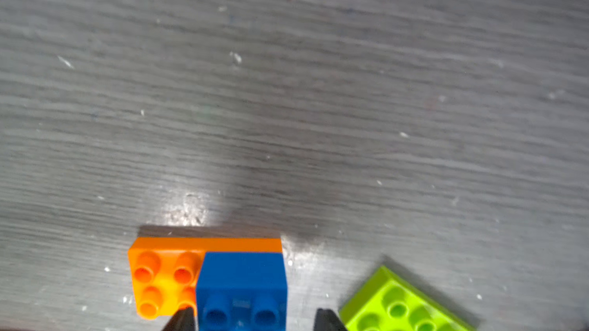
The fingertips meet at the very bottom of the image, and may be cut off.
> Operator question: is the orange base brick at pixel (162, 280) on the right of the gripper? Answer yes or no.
No
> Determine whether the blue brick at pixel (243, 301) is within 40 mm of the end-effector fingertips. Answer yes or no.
Yes
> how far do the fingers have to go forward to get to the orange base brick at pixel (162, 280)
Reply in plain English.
Projected onto the approach axis, the distance from the fingertips to the orange base brick at pixel (162, 280) comes to 16 mm.
